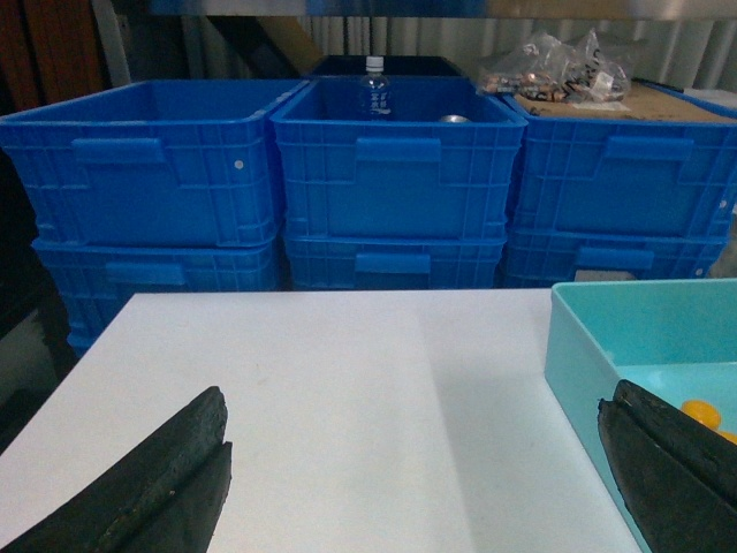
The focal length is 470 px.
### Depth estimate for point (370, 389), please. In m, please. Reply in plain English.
I'd estimate 0.453 m.

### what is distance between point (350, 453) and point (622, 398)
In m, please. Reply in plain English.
Estimated: 0.320 m.

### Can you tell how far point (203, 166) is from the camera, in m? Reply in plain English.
Maybe 0.535 m.

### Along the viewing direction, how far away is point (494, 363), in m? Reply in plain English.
Close to 0.485 m.

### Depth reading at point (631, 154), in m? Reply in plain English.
Roughly 0.584 m.

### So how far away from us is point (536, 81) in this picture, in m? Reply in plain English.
Around 0.753 m.

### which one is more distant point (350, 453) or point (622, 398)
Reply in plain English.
Point (350, 453), it's more distant.

